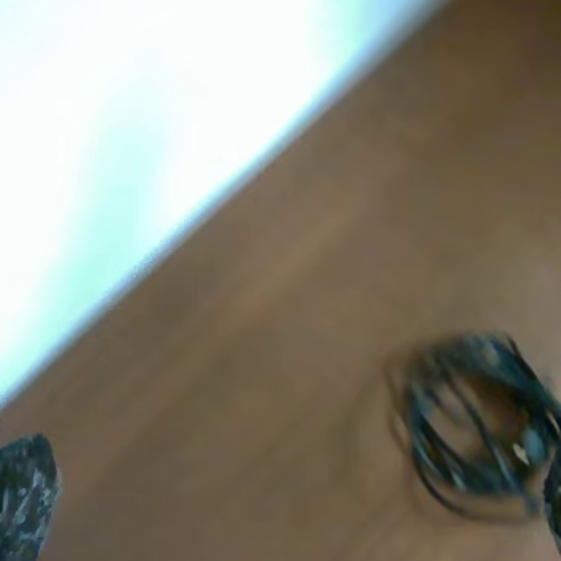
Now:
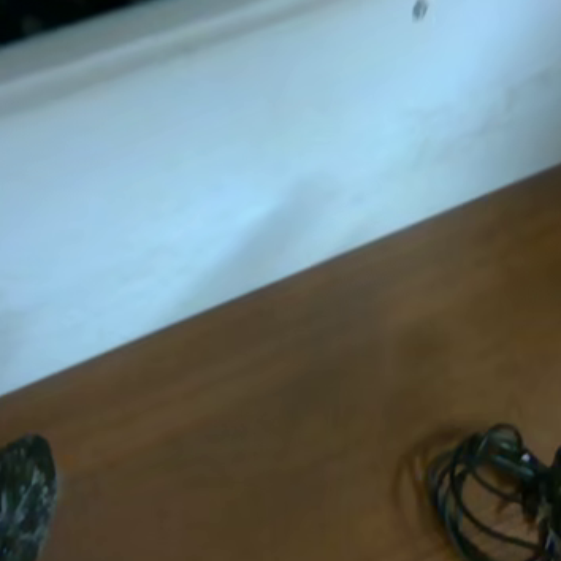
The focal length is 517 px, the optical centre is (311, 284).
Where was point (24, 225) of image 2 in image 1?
out of view
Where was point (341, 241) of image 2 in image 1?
[201, 177]
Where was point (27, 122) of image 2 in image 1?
out of view
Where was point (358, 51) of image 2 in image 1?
out of view
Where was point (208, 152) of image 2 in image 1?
out of view
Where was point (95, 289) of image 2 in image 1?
out of view
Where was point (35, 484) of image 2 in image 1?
on the gripper
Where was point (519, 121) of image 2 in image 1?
out of view
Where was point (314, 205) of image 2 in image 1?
[142, 149]
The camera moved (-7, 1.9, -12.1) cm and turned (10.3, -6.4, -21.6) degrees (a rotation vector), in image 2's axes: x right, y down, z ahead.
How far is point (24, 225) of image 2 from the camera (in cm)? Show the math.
Same point in image 1: out of view, so can't triangulate
Estimated depth ≈ 50.8 cm
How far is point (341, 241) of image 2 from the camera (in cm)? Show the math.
Same point in image 1: (201, 177)
Lens distortion: small
Corrected for the turn = (201, 177) rotated by (-10.3, 6.4, 21.6) degrees = (289, 249)
Shift in x = 289 − 341 = -52 px
Pixels from centre = 289 − 311 = -22 px
Depth = (focal length × move right − pixels from centre × move ahead) ÷ shift = (517 × (-7) − (-22) × (-12.1)) ÷ (-52) = (-3619 − 266.2) ÷ (-52) = -3885.2 ÷ (-52) = 74.7 cm
